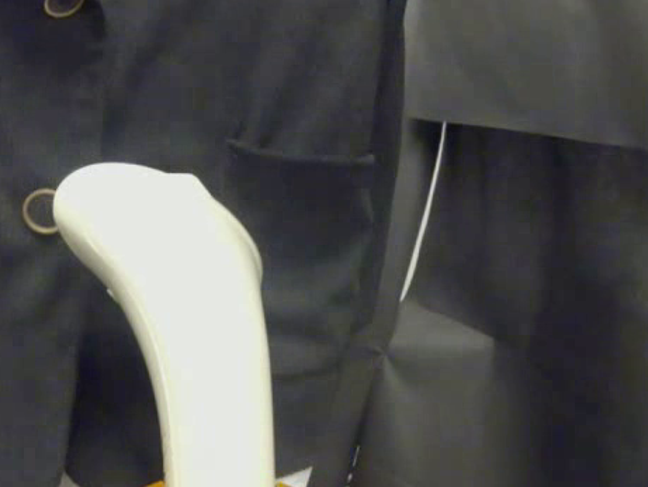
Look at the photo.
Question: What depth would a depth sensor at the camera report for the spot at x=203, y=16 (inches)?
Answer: 8.6 in

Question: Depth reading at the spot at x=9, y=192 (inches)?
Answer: 6.8 in

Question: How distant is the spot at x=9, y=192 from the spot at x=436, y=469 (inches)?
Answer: 38.2 in

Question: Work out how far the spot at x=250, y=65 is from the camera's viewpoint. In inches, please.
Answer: 9.3 in

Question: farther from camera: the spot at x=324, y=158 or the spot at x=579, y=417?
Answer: The spot at x=579, y=417

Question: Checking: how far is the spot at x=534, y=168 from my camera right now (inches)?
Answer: 29.2 in

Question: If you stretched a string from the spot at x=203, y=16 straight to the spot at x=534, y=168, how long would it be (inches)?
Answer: 27.0 in

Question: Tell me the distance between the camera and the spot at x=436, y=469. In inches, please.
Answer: 33.2 in

